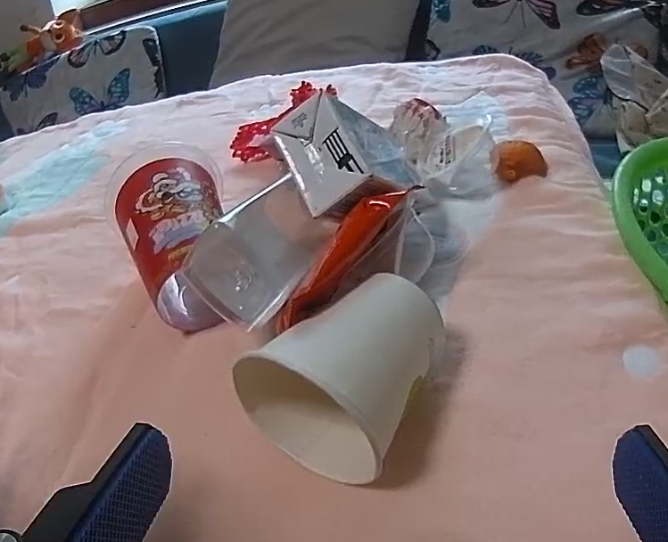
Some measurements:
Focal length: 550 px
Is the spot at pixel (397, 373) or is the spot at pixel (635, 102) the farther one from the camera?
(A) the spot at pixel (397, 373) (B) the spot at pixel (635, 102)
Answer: (B) the spot at pixel (635, 102)
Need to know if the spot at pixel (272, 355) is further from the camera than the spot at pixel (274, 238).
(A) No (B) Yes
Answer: (A) No
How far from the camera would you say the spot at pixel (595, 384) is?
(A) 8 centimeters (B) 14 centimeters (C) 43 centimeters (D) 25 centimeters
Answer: (D) 25 centimeters
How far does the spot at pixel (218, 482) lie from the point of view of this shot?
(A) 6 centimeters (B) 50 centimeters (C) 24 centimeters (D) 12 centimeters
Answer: (C) 24 centimeters
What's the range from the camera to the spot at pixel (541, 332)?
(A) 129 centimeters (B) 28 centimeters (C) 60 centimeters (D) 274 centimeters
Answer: (B) 28 centimeters
